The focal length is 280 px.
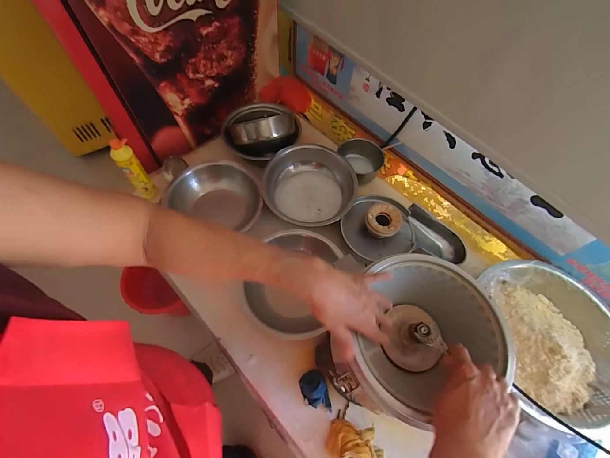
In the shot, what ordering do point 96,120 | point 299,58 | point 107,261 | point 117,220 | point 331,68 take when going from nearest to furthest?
1. point 117,220
2. point 107,261
3. point 331,68
4. point 299,58
5. point 96,120

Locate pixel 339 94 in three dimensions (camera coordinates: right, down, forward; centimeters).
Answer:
(13.5, -52.1, 108.0)

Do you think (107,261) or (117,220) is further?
(107,261)

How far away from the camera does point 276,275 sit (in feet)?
1.048

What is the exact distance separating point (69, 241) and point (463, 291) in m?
0.505

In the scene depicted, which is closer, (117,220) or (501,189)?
(117,220)

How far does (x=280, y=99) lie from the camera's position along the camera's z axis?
120.0cm

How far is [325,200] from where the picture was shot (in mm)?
1012

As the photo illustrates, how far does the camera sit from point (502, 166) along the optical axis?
78.1cm

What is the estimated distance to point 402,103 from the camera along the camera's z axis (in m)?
0.890

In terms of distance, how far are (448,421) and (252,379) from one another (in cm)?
56.2

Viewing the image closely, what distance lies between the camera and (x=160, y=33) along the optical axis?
2.550 feet

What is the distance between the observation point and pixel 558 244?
776 millimetres

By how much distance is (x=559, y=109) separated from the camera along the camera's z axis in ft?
2.253

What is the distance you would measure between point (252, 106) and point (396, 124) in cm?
54.5

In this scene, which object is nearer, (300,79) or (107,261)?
(107,261)

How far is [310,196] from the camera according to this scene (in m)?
1.008

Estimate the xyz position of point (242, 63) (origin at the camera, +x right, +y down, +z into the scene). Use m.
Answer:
(-0.226, -0.602, 1.014)

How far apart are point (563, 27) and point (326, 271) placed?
2.597 feet

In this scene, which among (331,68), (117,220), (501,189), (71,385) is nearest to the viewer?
(71,385)

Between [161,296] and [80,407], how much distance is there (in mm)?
805

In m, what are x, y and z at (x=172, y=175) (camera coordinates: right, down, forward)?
(-0.463, -0.186, 0.973)

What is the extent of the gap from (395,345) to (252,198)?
0.639 metres
